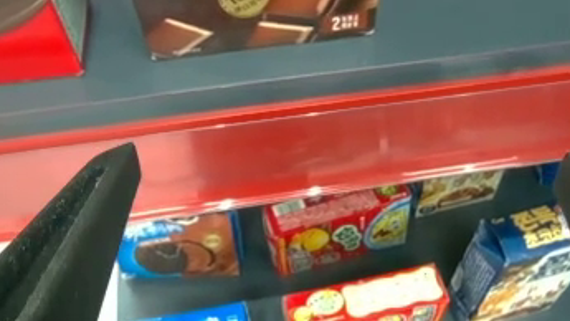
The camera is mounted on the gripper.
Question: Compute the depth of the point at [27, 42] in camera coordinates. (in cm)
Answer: 18.2cm

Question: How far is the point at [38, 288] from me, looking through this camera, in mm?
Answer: 84mm

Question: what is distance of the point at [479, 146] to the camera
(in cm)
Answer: 20.5cm

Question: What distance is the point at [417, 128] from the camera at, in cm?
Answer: 19.7cm

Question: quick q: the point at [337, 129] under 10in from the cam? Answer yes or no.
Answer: yes

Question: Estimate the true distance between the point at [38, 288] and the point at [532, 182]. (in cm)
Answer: 64.9cm

